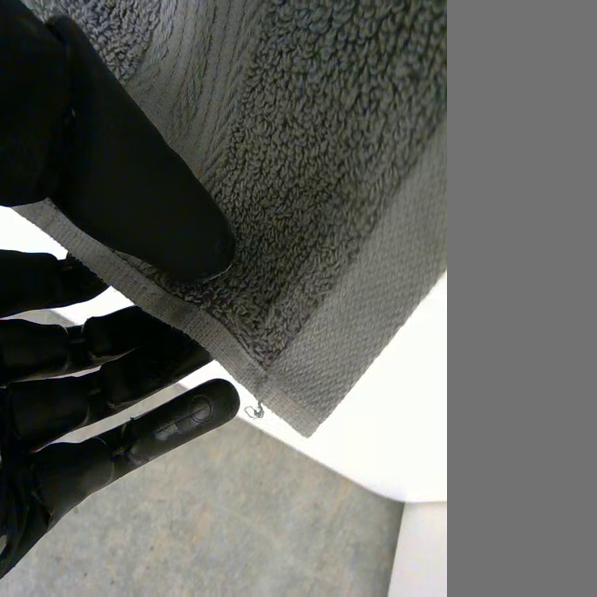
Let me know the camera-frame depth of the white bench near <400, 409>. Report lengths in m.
Approx. 0.341 m.
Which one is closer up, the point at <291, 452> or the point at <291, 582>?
The point at <291, 582>.
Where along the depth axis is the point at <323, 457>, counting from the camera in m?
Approx. 0.531 m.
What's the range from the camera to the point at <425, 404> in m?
Approx. 0.316 m.
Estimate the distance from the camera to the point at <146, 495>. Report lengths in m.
Approx. 0.492 m.
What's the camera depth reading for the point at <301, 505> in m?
Approx. 0.520 m.
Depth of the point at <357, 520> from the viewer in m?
Approx. 0.522 m.
